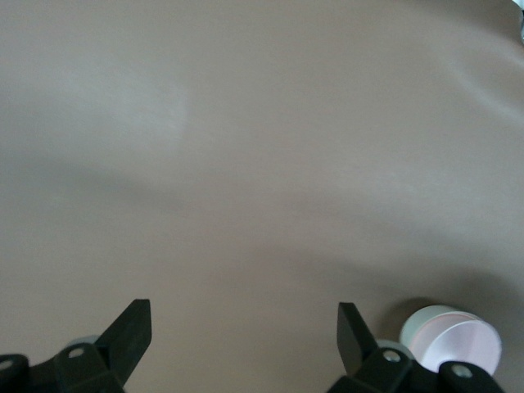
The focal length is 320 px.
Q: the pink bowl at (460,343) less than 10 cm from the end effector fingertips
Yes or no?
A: no
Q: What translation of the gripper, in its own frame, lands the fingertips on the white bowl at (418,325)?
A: right by 21.6 cm; down by 12.7 cm; forward by 24.6 cm
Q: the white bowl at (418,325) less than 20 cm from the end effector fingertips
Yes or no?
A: no
